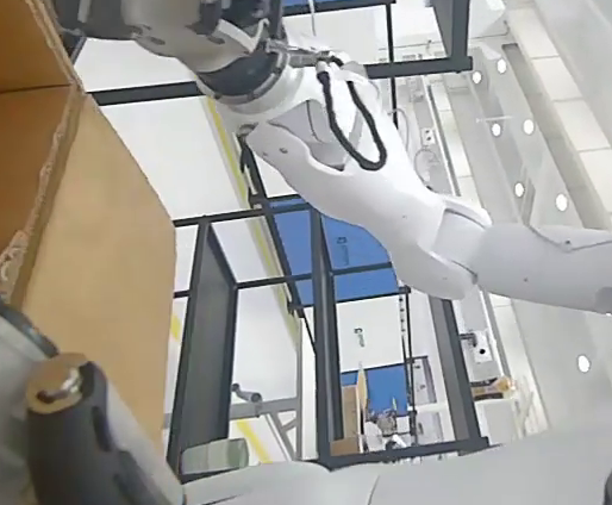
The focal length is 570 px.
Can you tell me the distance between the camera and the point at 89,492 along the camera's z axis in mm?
77

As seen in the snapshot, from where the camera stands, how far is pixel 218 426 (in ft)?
5.239

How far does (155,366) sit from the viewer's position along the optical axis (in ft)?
1.096

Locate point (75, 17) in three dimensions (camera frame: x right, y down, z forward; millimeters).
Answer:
(-127, -130, 324)

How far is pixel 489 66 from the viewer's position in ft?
20.436

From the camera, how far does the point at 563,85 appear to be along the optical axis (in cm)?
575.2

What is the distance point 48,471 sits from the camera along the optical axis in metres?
0.080

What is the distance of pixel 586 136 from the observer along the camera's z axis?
17.654 feet

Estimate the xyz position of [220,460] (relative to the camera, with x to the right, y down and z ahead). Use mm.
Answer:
(-186, 460, 1325)

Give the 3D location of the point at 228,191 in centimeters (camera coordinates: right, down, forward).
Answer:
(-48.8, -39.0, 371.3)

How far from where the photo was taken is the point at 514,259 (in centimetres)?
53.3

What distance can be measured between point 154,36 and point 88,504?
301 millimetres

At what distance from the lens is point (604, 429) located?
0.416 metres

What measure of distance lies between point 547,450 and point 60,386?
17.13 inches

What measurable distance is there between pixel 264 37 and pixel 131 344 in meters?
0.201
